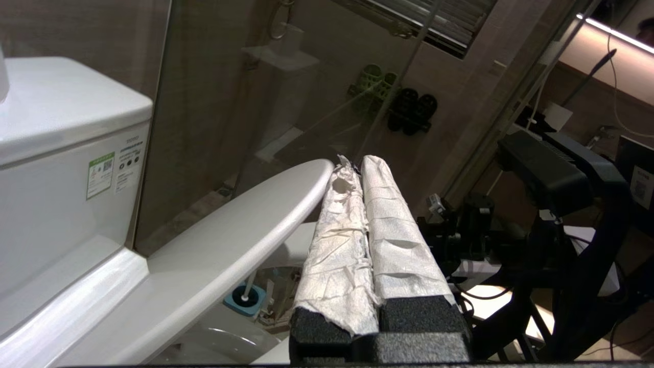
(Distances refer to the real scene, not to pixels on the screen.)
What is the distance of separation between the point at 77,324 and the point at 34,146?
0.297 m

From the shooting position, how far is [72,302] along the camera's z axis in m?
0.537

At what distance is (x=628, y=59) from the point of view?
1160 millimetres

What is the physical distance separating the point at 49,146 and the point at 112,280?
31.6 centimetres

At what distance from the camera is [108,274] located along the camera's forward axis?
60.3 cm

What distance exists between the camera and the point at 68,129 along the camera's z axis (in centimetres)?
39.9

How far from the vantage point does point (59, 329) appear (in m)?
0.500

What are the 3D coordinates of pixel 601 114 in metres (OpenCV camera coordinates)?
(1.040, -0.287, 1.244)

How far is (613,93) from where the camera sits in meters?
1.209

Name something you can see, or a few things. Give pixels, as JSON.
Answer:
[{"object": "seat", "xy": [245, 230]}]

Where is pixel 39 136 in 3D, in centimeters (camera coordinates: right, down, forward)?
(-32.1, -6.0, 36.8)

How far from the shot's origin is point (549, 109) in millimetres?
1276

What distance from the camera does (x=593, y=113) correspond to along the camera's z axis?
4.100 feet
